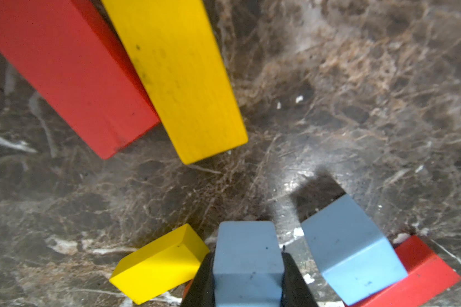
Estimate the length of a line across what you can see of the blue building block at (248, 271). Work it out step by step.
Real size ≈ 3.0 cm
Edge pixels: (212, 272), (283, 271)
Size in the image = √((283 - 212)² + (272 - 271)²) = 71 px
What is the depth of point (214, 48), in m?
0.06
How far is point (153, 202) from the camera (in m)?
0.10
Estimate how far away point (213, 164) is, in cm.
9.2
